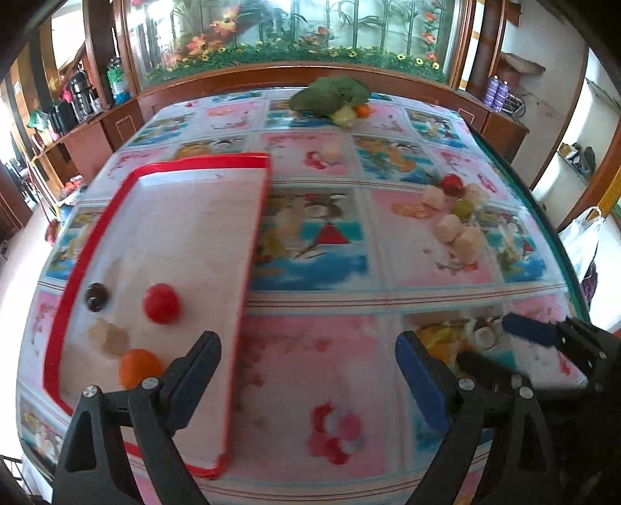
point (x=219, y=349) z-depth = 10.5 cm
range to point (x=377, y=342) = 16.5 cm
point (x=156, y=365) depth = 12.7 cm
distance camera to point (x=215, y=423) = 12.7 cm
